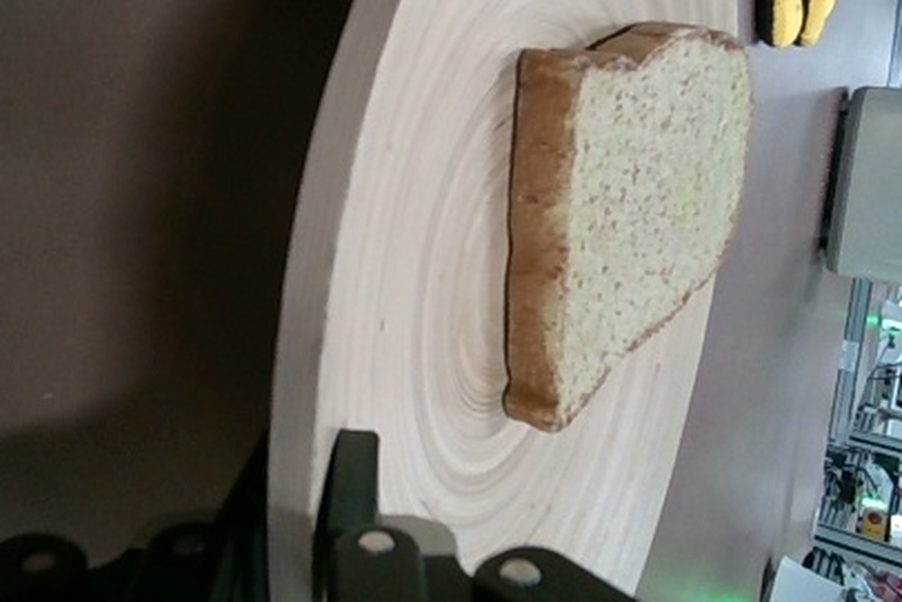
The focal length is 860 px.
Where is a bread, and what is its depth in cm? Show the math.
Location: (632, 127)
Edge pixels: (617, 363), (639, 26)
Span in pixels = sqrt((639 - 617)^2 + (363 - 26)^2) = 338 px
Real span: about 11.3 cm
Distance = focal length * real span / span in pixels = 860 * 11.3 / 338 = 28.8 cm
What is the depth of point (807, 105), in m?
0.84
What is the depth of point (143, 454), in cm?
16.5
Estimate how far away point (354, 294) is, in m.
0.18
